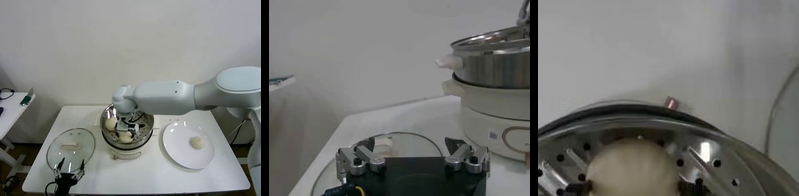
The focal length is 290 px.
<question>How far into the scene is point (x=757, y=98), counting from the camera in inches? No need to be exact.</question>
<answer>That's 17 in.</answer>
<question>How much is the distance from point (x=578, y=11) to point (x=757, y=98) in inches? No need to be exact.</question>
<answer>~11 in</answer>
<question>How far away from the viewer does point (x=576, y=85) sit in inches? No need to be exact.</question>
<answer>That's 14 in.</answer>
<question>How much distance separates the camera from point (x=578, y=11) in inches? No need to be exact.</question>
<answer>Roughly 14 in from the viewpoint.</answer>
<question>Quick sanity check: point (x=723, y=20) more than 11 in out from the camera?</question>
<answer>yes</answer>
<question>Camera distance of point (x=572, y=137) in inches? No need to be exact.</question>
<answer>9 in, roughly.</answer>
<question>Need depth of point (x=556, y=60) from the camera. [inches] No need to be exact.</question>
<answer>14 in, roughly.</answer>
